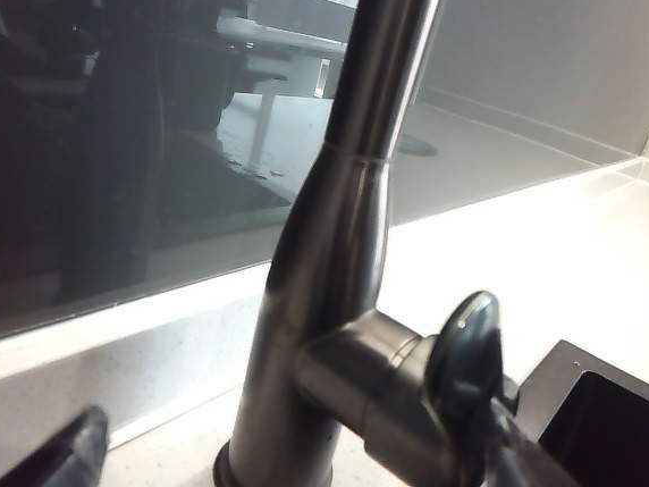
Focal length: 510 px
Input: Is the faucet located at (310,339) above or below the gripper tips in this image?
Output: Above
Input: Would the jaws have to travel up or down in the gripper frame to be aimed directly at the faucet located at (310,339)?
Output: Down
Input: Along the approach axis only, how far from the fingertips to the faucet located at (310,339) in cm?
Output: Approximately 6.6 cm
